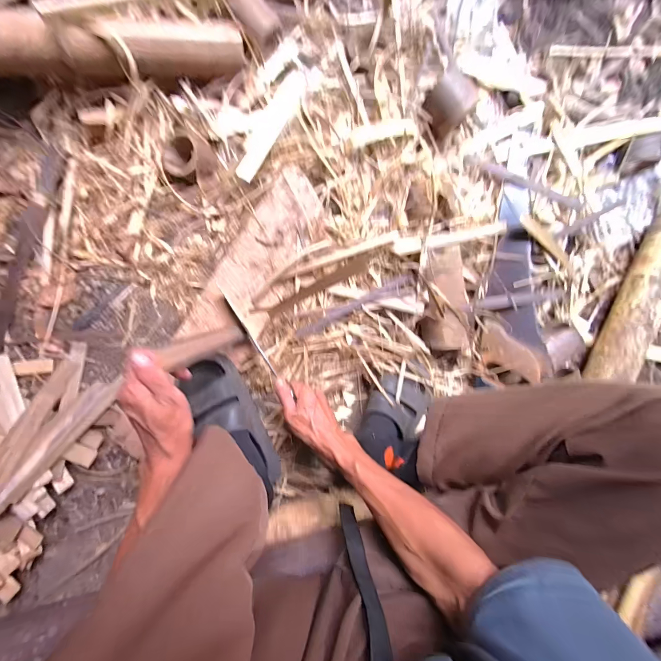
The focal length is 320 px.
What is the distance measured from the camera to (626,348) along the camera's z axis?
0.597 m

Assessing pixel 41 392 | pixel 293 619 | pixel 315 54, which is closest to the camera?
pixel 293 619

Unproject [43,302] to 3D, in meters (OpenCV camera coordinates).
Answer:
(-0.491, -0.048, 0.555)

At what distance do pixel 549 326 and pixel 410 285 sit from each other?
0.295 metres

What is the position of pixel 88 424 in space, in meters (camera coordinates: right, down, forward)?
(-0.412, 0.160, 0.551)

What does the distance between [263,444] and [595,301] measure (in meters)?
0.718

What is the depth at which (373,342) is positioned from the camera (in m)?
0.583

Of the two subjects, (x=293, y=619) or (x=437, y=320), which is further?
(x=437, y=320)

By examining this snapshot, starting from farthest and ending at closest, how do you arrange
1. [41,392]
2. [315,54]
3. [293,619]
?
[315,54], [41,392], [293,619]

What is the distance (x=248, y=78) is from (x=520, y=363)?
0.708 meters

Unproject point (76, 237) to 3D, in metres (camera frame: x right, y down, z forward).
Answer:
(-0.449, -0.164, 0.572)

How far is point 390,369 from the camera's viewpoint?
0.600m

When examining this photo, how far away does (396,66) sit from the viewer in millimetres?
595

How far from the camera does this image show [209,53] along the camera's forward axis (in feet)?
1.795

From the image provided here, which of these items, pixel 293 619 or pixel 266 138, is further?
pixel 266 138

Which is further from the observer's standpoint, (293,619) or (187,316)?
(187,316)

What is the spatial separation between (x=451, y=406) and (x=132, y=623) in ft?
1.281

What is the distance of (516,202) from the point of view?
59.1 centimetres

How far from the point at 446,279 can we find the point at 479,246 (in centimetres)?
11.5

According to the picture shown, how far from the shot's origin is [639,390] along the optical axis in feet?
1.035

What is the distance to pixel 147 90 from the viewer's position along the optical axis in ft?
1.775

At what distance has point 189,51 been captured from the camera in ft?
1.767

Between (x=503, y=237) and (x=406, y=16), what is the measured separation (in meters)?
0.451
